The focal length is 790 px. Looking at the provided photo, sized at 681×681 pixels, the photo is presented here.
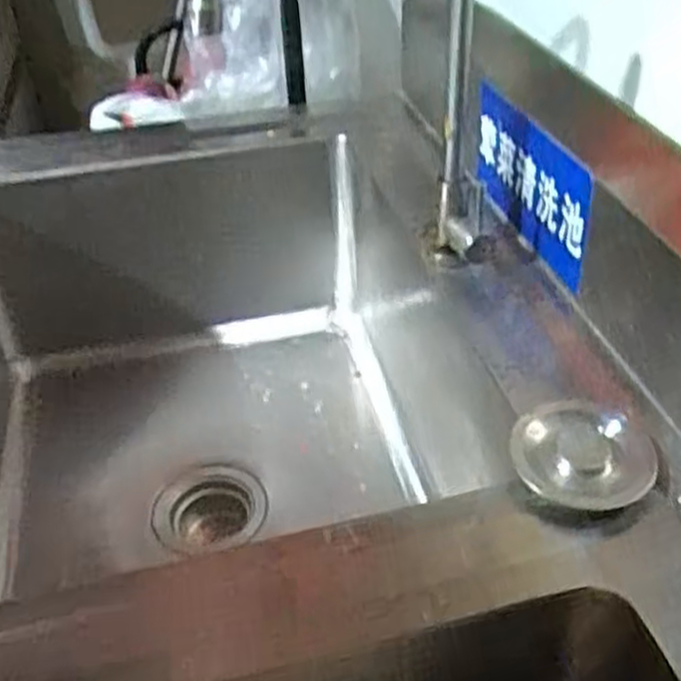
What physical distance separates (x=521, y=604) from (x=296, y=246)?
1.960 ft

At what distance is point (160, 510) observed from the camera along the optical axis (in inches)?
31.98

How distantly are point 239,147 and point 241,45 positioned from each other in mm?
108

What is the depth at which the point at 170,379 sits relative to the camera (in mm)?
939

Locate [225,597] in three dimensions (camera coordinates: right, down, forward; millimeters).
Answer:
(-60, 135, 422)

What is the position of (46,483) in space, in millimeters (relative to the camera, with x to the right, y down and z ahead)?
(-352, 170, 966)

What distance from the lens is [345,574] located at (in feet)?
1.418

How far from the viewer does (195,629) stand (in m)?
0.408

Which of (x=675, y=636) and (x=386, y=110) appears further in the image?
(x=386, y=110)

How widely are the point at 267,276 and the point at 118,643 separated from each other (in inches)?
23.42

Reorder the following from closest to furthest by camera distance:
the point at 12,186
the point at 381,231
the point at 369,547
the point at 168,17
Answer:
the point at 369,547 → the point at 12,186 → the point at 381,231 → the point at 168,17

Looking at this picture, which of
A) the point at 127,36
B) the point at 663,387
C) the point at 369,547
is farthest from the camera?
the point at 127,36

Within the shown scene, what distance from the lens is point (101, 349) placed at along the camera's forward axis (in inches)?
36.85

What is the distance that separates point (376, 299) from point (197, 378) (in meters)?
0.237

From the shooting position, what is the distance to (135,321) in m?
0.948

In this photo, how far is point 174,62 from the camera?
1.174m

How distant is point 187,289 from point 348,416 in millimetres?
244

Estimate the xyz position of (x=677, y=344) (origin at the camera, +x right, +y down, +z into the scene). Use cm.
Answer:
(21.1, 0.2, 49.0)

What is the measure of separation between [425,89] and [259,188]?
23.2 centimetres

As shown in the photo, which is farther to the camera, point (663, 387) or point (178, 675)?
point (663, 387)

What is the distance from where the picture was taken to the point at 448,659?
43.3cm

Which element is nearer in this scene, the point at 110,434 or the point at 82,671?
the point at 82,671

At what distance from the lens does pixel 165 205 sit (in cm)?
85.9
